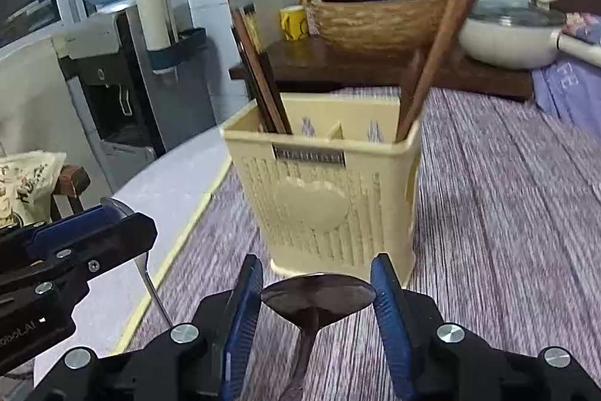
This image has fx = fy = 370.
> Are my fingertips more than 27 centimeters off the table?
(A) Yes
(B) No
B
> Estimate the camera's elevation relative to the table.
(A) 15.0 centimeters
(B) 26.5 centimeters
B
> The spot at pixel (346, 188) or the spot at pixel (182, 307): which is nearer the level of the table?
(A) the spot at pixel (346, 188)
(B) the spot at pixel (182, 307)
B
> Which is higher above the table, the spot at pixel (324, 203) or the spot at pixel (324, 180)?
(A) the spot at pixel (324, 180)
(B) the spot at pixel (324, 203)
A
